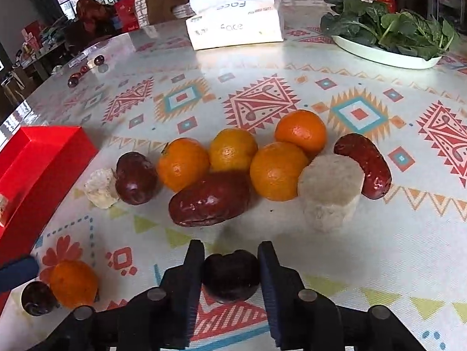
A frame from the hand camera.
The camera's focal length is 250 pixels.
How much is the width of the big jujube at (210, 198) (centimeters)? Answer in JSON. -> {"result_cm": 2.7}
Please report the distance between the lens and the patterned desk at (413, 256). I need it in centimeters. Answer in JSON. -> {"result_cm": 10.3}
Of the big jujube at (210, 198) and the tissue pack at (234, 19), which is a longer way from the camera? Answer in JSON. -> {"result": "tissue pack"}
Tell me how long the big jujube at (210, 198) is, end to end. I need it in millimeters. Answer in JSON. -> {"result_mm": 49}
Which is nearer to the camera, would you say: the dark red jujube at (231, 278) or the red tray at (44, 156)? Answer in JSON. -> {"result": "dark red jujube"}
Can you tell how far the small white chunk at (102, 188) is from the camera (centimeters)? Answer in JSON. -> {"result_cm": 16.7}
